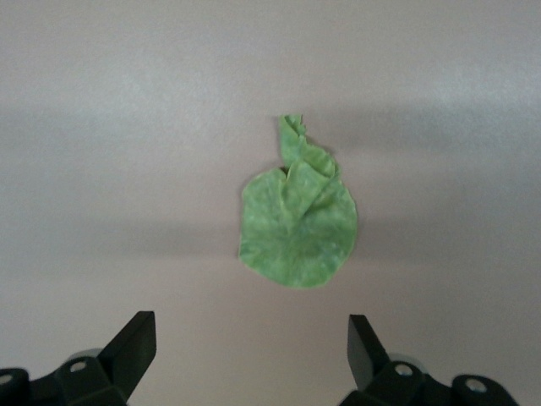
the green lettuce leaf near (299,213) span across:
9.9 cm.
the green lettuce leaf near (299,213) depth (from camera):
27.2 cm.
